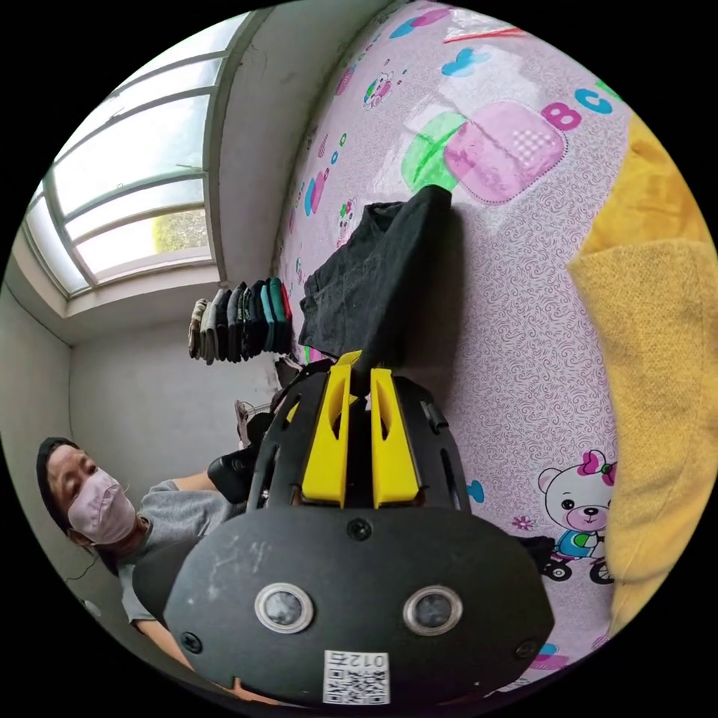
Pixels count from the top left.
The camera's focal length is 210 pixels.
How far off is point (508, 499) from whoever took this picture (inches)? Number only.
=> 8.8
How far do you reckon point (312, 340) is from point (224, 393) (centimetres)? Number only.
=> 221.3
